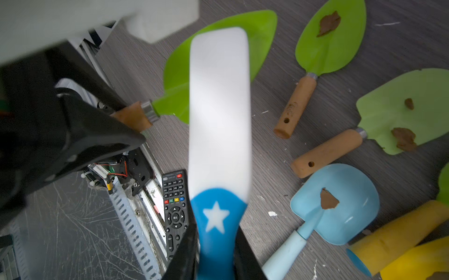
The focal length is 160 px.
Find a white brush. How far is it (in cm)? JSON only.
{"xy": [218, 109], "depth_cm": 8.0}
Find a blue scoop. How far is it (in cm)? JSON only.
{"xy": [345, 201], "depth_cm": 18.6}
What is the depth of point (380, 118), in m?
0.183
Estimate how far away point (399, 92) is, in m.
0.178
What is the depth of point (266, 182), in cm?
22.8
